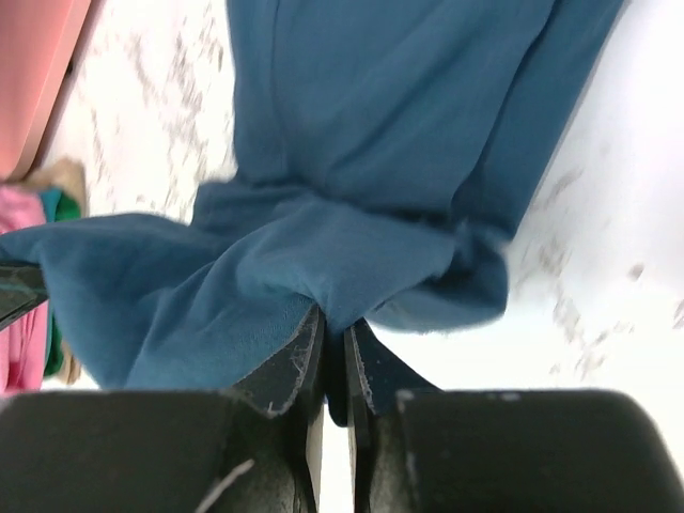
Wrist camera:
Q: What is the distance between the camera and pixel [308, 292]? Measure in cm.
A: 14.1 centimeters
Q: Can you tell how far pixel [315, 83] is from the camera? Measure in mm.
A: 264 millimeters
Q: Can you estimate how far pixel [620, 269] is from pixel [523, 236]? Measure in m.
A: 0.049 meters
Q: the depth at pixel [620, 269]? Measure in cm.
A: 20.9 centimeters
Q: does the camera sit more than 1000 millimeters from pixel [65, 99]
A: no
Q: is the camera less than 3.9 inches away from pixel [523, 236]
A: no
